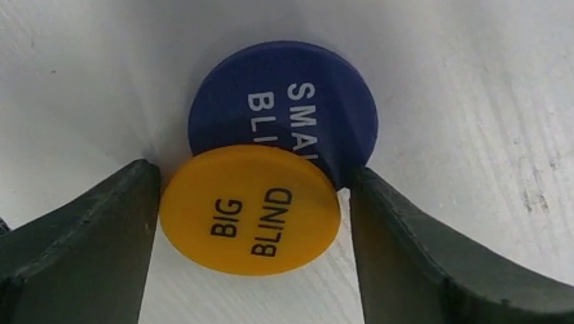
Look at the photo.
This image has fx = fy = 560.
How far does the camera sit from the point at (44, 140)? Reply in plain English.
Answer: The point at (44, 140) appears at a camera distance of 0.145 meters.
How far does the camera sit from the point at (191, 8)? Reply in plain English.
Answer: The point at (191, 8) appears at a camera distance of 0.126 meters.
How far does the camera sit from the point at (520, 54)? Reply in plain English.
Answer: The point at (520, 54) appears at a camera distance of 0.136 meters.
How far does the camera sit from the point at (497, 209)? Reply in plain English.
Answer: The point at (497, 209) appears at a camera distance of 0.163 meters.
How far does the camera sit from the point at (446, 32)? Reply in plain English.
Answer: The point at (446, 32) appears at a camera distance of 0.132 meters.
